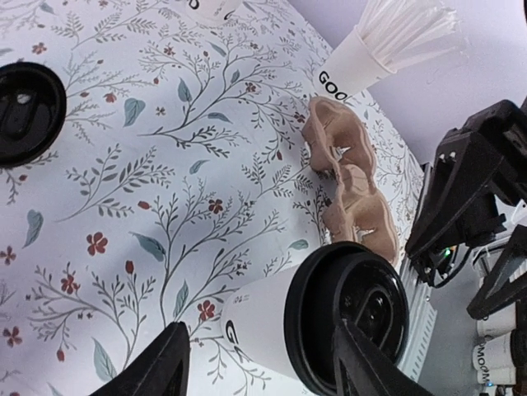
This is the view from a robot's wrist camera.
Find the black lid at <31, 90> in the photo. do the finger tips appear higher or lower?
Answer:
lower
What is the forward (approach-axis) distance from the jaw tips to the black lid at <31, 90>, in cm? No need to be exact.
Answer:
12 cm
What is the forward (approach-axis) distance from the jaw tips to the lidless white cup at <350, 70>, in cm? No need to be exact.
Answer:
33 cm
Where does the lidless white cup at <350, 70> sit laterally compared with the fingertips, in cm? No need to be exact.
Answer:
12 cm to the right
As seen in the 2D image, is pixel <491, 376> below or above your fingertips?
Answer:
below
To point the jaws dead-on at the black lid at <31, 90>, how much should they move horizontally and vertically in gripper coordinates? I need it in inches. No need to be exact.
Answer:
7 in to the left, 4 in up
